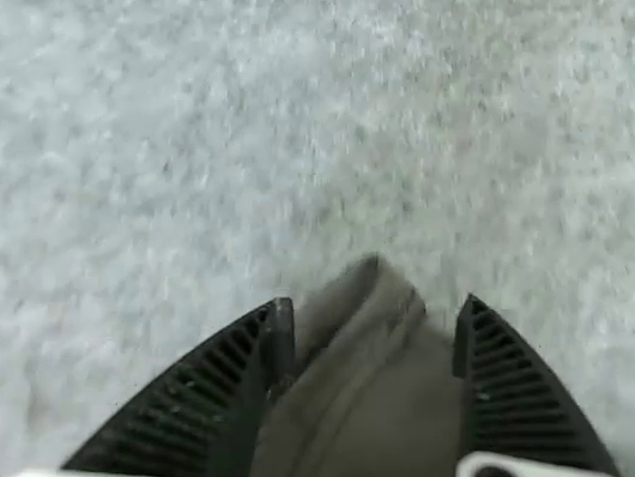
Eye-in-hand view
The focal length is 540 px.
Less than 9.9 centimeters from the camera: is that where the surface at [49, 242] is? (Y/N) N.
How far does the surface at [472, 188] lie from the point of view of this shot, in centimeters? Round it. 16 centimeters.
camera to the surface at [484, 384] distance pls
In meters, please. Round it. 0.10 meters.
